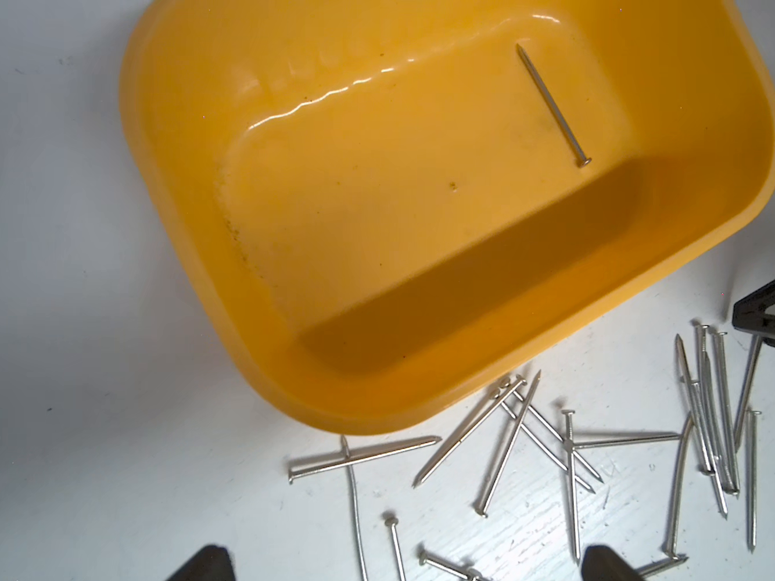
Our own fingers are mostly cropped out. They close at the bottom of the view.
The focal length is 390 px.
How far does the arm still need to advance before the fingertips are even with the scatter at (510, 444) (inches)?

3.6 in

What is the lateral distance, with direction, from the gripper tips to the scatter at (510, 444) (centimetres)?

5.0 cm to the right

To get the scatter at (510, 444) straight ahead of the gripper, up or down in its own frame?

down

